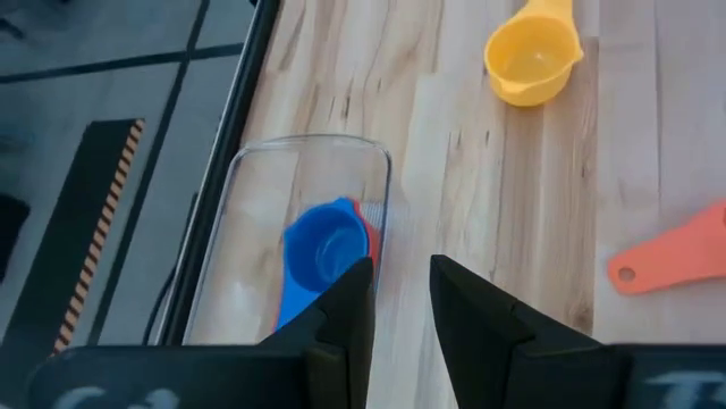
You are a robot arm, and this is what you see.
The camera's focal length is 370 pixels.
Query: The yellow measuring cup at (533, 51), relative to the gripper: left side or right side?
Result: Easy: right.
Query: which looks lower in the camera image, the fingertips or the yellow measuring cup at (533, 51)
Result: In the camera image, the fingertips appear lower than the yellow measuring cup at (533, 51).
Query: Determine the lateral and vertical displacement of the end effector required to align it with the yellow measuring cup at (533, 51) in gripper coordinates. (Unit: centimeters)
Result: It's 15.2 cm to the right and 7.7 cm up in the gripper's frame.
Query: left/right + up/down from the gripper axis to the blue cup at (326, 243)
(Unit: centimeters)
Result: The alignment correction needed for the blue cup at (326, 243) in the gripper frame is 5.1 cm to the left and 10.3 cm down.
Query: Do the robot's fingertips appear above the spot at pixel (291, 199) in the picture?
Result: No.
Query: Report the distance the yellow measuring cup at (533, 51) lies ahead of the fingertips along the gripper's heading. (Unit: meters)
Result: Around 0.289 m forward.
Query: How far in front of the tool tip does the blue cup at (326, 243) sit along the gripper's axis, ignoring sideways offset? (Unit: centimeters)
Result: Looks like 23.7 cm.
